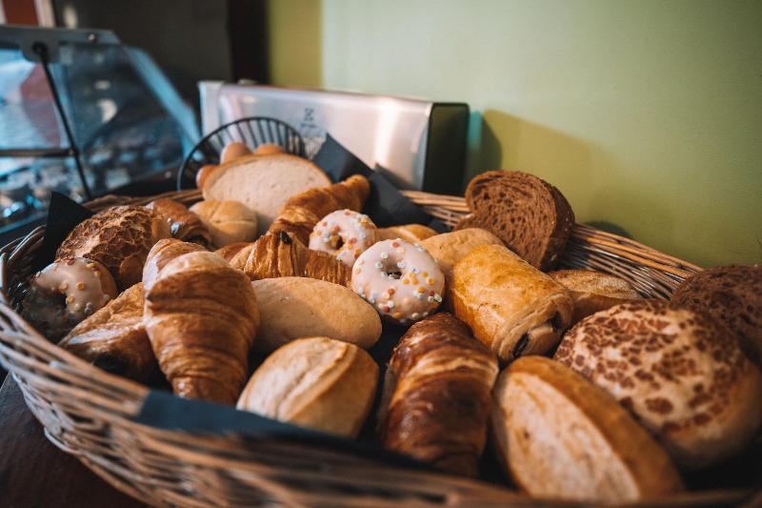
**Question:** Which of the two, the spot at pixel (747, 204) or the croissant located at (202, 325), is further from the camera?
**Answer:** The spot at pixel (747, 204).

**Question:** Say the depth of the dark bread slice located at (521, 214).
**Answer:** 0.559 m.

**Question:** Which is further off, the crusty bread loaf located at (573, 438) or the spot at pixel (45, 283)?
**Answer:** The spot at pixel (45, 283).

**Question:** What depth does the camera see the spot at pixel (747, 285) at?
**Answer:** 0.373 m.

